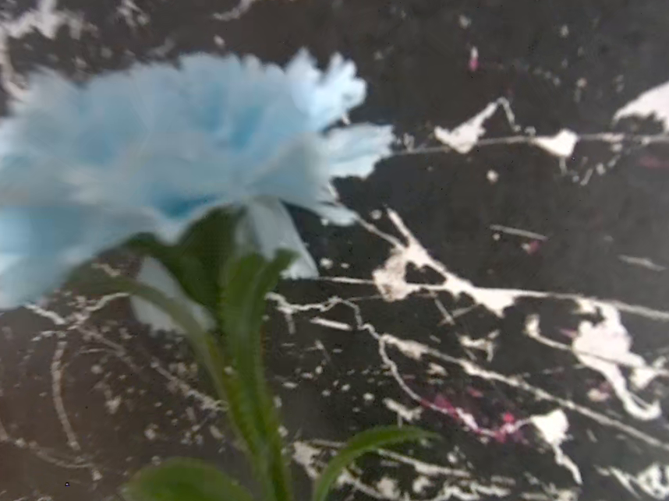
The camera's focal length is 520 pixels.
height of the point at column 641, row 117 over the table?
Roughly 0.000 metres.
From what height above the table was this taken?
Roughly 0.108 metres.
